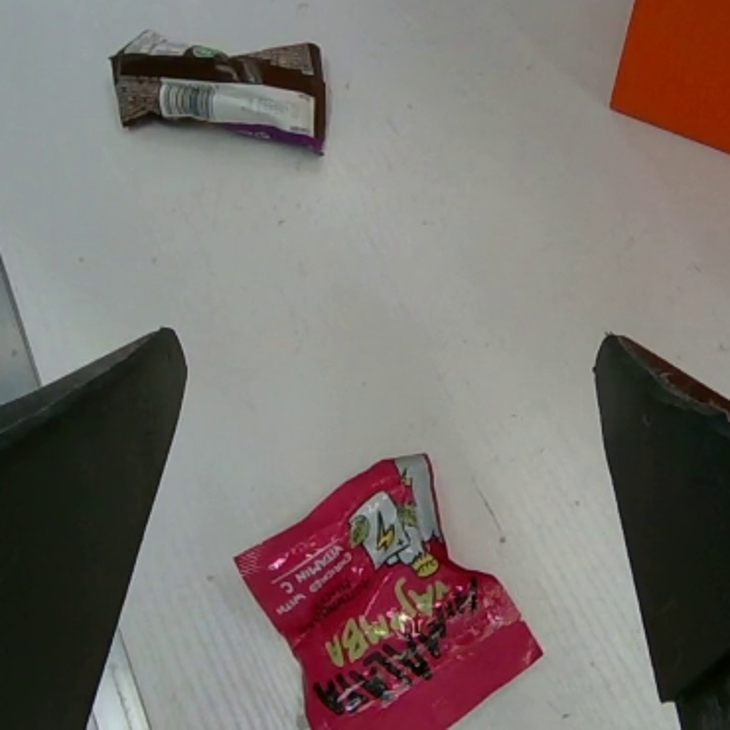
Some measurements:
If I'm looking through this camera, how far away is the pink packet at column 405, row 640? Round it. 29 centimetres.
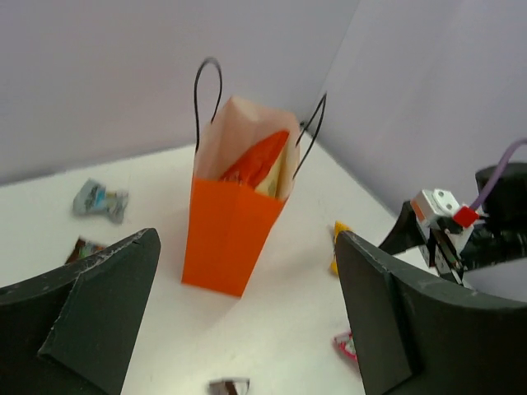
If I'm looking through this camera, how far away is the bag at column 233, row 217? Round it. 43 centimetres.
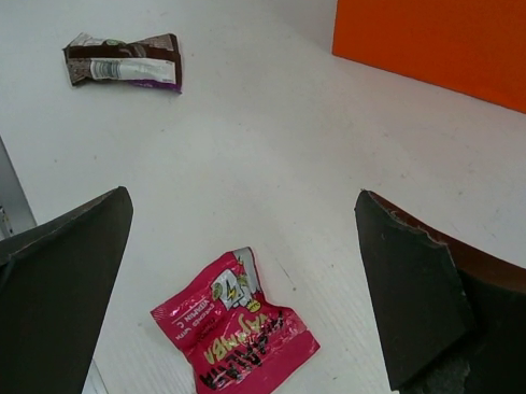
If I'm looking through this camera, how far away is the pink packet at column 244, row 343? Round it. 30 centimetres.
